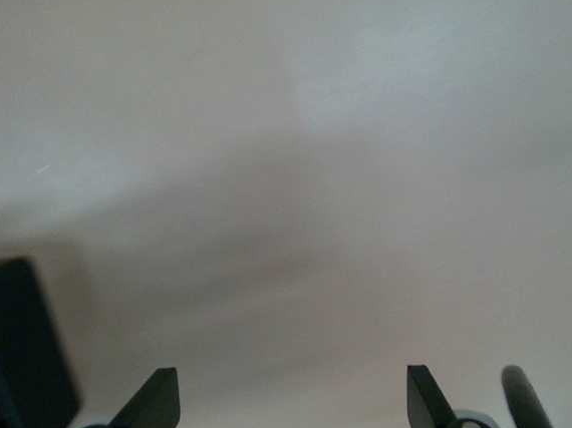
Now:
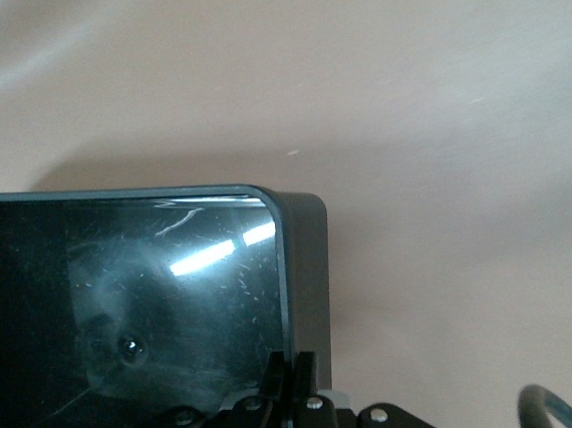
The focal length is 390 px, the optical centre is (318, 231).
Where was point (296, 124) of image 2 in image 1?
[52, 139]
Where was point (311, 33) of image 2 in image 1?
[56, 74]
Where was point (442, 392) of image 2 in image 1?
[165, 321]
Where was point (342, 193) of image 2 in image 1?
[88, 190]
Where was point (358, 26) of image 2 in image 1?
[89, 74]
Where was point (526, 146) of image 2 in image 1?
[206, 168]
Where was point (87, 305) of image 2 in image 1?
out of view
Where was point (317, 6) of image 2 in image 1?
[58, 55]
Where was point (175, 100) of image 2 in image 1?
out of view
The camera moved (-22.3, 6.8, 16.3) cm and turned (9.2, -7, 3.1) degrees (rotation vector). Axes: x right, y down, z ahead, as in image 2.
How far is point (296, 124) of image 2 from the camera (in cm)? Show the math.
Match in image 1: (52, 139)
Lens distortion: small
Without the rotation = (52, 139) rotated by (-9.2, 7, -3.1) degrees = (119, 219)
Shift in x = 119 - 296 = -177 px
Pixels from centre = 119 - 318 = -199 px
Depth = (focal length * move right - pixels from centre * move ahead) / shift = (390 * (-22.3) - (-199) * 16.3) / (-177) = (-8697 - (-3243.7)) / (-177) = -5453.3 / (-177) = 30.8 cm
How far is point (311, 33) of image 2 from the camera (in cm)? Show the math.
Match in image 1: (56, 74)
Lens distortion: small
Without the rotation = (56, 74) rotated by (-9.2, 7, -3.1) degrees = (124, 162)
Shift in x = 124 - 311 = -187 px
Pixels from centre = 124 - 318 = -194 px
Depth = (focal length * move right - pixels from centre * move ahead) / shift = (390 * (-22.3) - (-194) * 16.3) / (-187) = (-8697 - (-3162.2)) / (-187) = -5534.8 / (-187) = 29.6 cm
